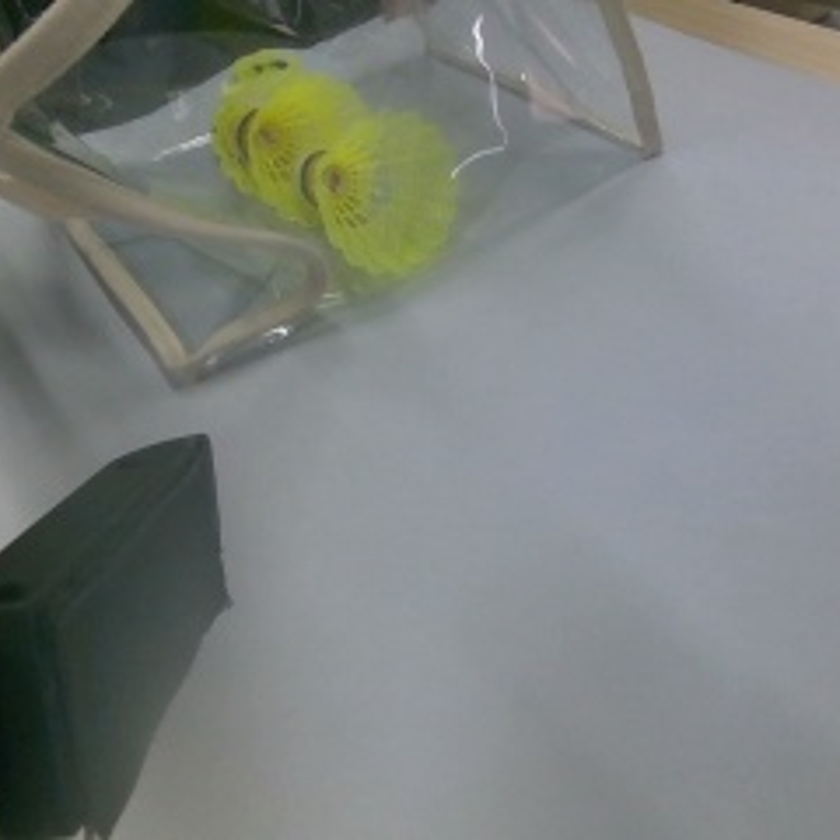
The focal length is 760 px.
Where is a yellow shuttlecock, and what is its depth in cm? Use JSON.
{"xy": [383, 183], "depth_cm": 32.8}
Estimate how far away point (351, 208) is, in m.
0.321
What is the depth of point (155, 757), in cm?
19.6
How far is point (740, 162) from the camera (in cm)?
35.0
